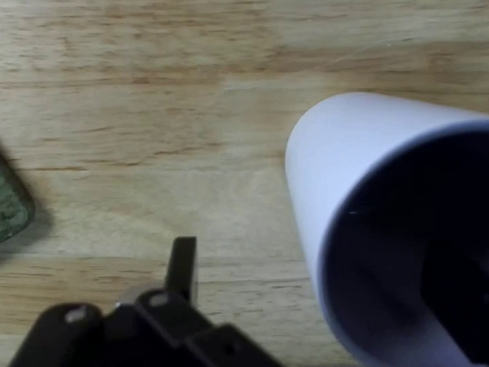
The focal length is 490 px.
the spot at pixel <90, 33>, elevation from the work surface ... 0 mm.
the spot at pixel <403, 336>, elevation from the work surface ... 110 mm.
